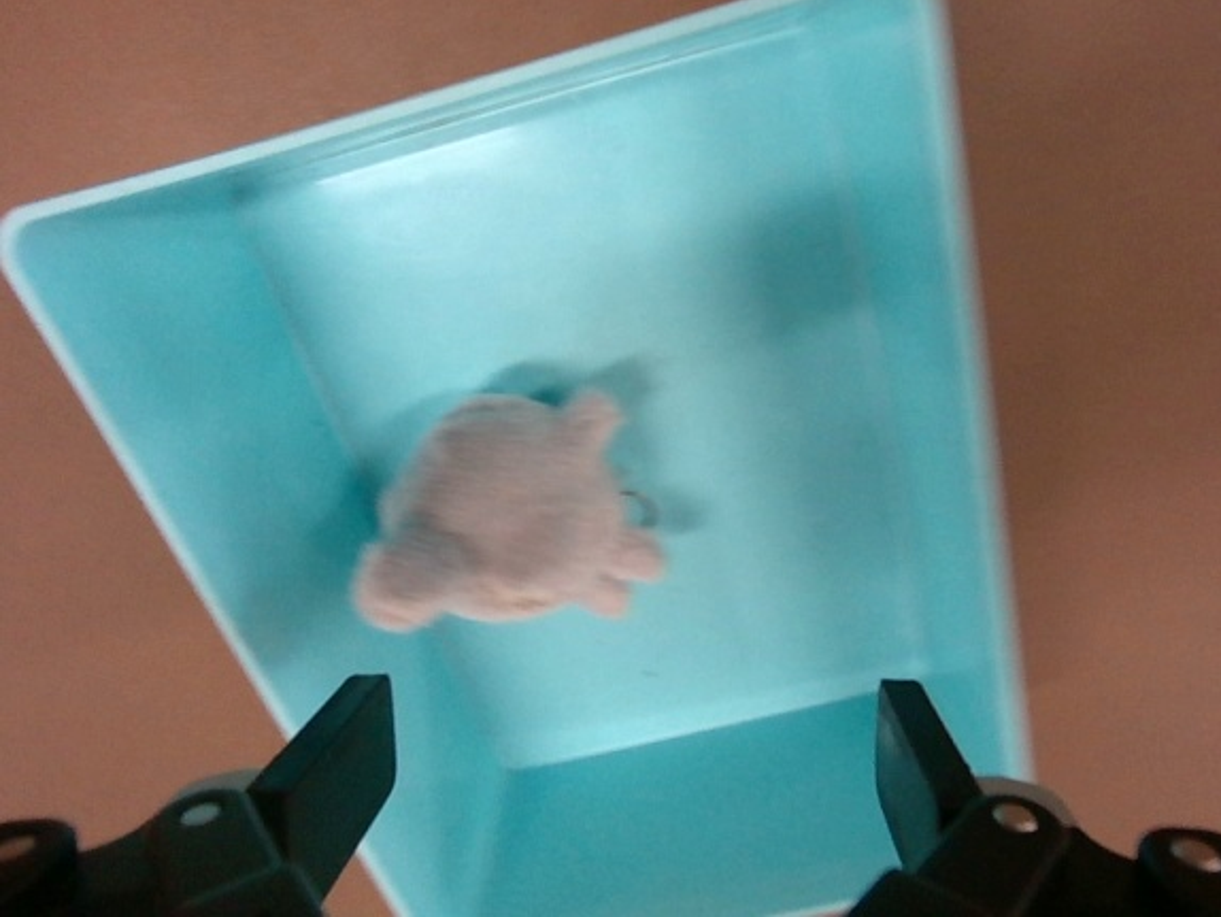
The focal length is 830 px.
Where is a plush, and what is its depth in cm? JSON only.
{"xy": [507, 518], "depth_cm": 28.0}
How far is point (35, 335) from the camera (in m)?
0.317
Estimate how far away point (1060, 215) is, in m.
0.314
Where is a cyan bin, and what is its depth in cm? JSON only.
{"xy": [968, 343], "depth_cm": 23.0}
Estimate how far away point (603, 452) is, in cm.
30.7
